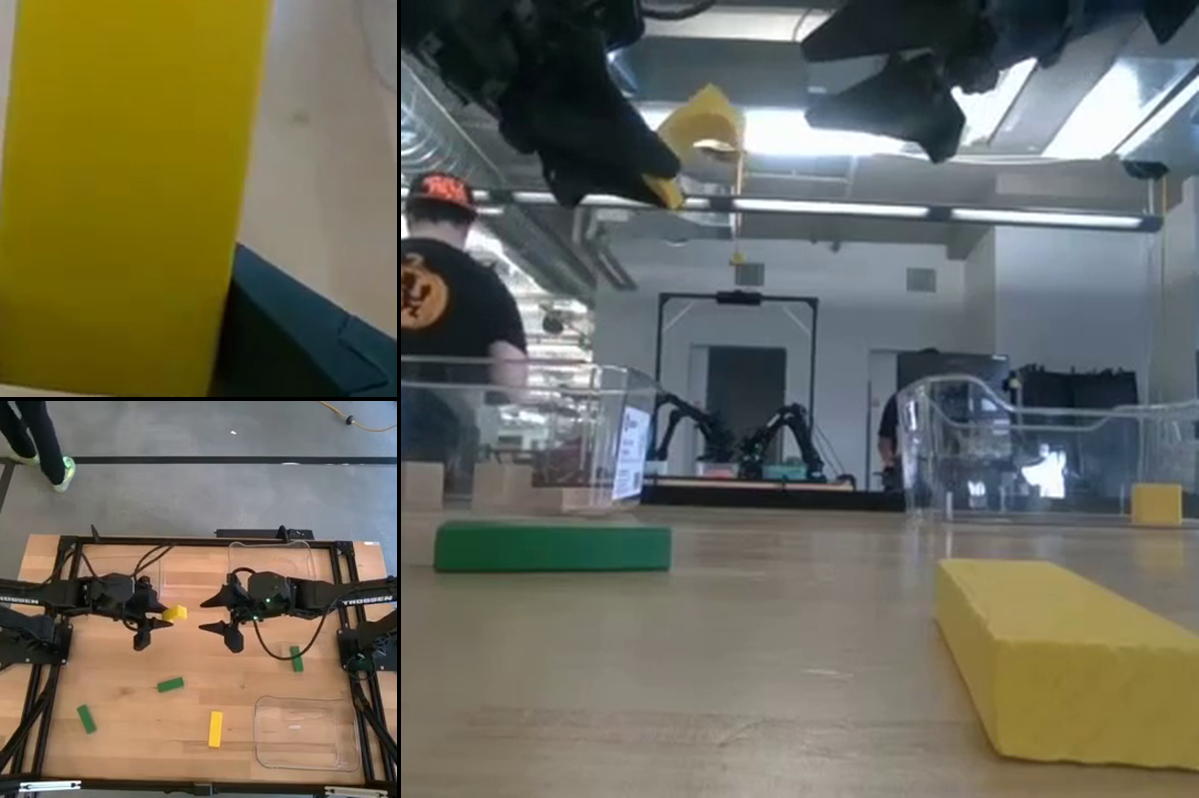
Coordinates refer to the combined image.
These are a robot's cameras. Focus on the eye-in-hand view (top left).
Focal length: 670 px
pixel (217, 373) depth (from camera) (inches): 4
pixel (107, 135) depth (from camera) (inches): 3
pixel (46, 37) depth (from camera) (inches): 3
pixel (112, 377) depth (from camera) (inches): 3
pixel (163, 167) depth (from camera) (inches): 3
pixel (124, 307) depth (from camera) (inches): 3
